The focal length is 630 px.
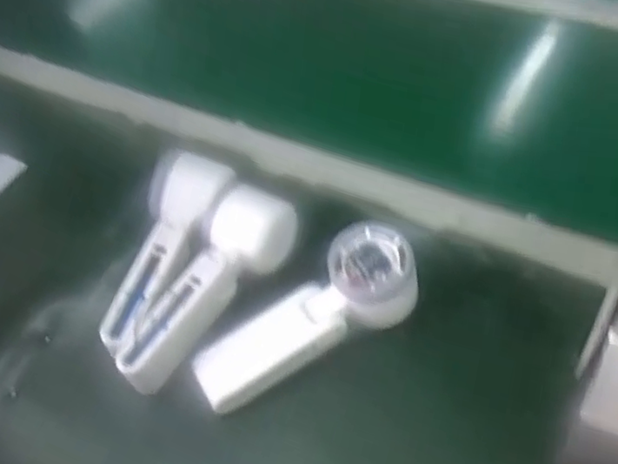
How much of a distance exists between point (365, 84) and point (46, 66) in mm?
801

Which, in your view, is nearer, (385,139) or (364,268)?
(364,268)

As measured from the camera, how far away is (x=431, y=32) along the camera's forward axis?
1370mm

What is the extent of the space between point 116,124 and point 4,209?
11.9 centimetres

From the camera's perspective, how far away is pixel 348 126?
1377 millimetres

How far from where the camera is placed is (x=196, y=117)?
630 mm

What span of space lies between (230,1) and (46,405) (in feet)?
3.018

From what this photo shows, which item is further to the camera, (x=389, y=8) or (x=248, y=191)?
(x=389, y=8)

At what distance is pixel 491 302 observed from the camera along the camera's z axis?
0.474 meters

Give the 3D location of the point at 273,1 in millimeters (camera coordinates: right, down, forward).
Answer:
(-69, -446, 1214)

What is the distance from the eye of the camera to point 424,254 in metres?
0.475

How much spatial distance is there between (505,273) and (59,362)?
0.335m

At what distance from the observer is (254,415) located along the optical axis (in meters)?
0.494

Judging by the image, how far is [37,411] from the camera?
442 millimetres

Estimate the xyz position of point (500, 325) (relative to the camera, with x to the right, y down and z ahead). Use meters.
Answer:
(0.145, 0.071, 0.473)

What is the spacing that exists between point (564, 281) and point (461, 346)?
0.295 feet

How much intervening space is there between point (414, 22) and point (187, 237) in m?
1.054

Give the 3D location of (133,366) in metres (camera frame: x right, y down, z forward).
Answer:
(-0.113, 0.086, 0.402)

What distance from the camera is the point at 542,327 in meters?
0.464

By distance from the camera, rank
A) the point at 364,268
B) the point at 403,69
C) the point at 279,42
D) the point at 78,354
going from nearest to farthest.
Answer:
the point at 364,268 → the point at 78,354 → the point at 279,42 → the point at 403,69

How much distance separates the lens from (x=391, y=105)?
1401mm

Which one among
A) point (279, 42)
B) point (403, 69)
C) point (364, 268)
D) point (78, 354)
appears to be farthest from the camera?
point (403, 69)

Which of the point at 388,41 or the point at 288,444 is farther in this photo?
the point at 388,41
